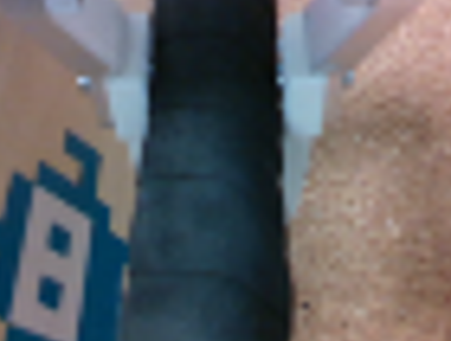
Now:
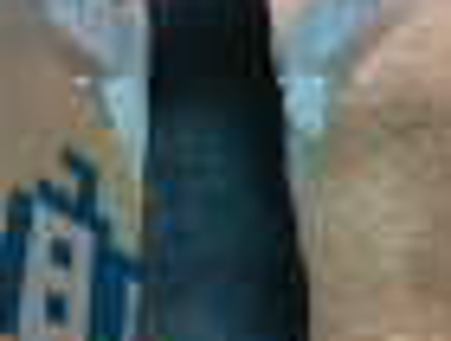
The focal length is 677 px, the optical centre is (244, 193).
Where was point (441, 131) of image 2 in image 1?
out of view
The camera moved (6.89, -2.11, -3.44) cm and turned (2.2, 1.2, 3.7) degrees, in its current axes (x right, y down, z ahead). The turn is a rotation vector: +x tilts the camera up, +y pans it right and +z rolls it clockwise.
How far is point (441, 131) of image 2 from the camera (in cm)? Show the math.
Match in image 1: out of view, so can't triangulate
Estimated depth ≈ 27.4 cm
